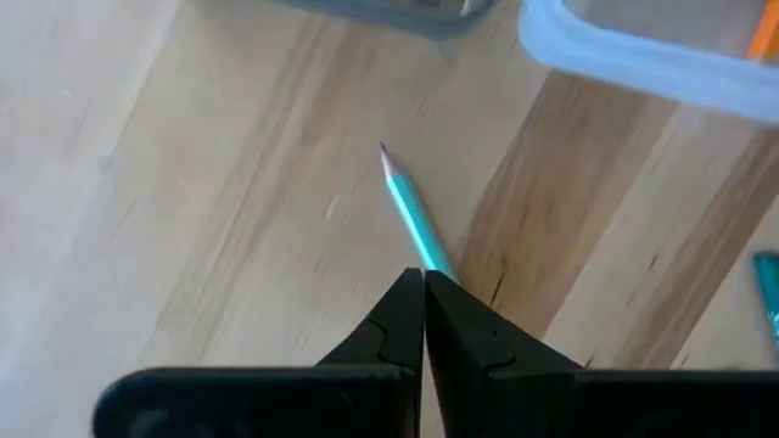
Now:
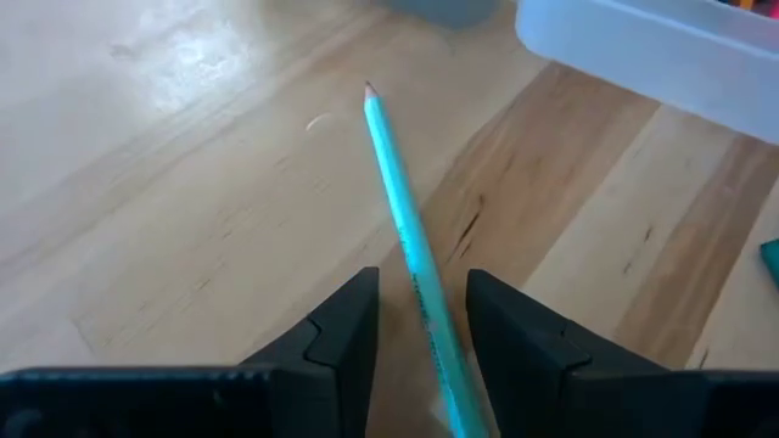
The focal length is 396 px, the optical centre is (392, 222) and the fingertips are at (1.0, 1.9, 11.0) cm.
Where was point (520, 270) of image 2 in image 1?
[540, 323]
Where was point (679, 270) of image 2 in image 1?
[676, 292]
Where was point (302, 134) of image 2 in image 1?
[327, 226]
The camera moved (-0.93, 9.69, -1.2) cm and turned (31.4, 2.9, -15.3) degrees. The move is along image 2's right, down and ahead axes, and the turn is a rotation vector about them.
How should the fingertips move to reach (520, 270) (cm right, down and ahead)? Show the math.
Same point in image 1: (540, 323)
Lens distortion: small
With the camera's turn undone = (540, 323) rotated by (-31.4, -2.9, 15.3) degrees = (493, 676)
Disparity in y = 676 - 270 = 406 px
Pixels from centre = 676 - 222 = 454 px
Depth = (focal length · move down - pixels from centre · move ahead) / disparity = (396 · 9.69 - 454 · (-1.2)) / 406 = (3837.24 - (-544.8)) / 406 = 4382.04 / 406 = 10.8 cm
Right of the camera = (x - centre x) · depth / focal length = (520 - 392) · 10.8 / 396 = 3.5 cm
Down from the camera = (y - centre y) · depth / focal length = (270 - 222) · 10.8 / 396 = 1.3 cm
From the fingertips = (right, down, depth) - fingertips = (3.5, 1.3, 10.8) - (1.0, 1.9, 11.0) = (2.5, -0.6, -0.2) cm
Would closing now pinch that exact spot? maybe
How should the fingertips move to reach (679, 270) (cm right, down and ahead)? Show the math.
Same point in image 1: (676, 292)
Lens distortion: small
With the camera's turn undone = (676, 292) rotated by (-31.4, -2.9, 15.3) degrees = (675, 670)
Disparity in y = 670 - 270 = 400 px
Pixels from centre = 670 - 222 = 448 px
Depth = (focal length · move down - pixels from centre · move ahead) / disparity = (396 · 9.69 - 448 · (-1.2)) / 400 = (3837.24 - (-537.6)) / 400 = 4374.84 / 400 = 10.9 cm
Right of the camera = (x - centre x) · depth / focal length = (679 - 392) · 10.9 / 396 = 7.9 cm
Down from the camera = (y - centre y) · depth / focal length = (270 - 222) · 10.9 / 396 = 1.3 cm
From the fingertips = (right, down, depth) - fingertips = (7.9, 1.3, 10.9) - (1.0, 1.9, 11.0) = (6.9, -0.6, -0.1) cm
Would closing now pinch that exact spot? no
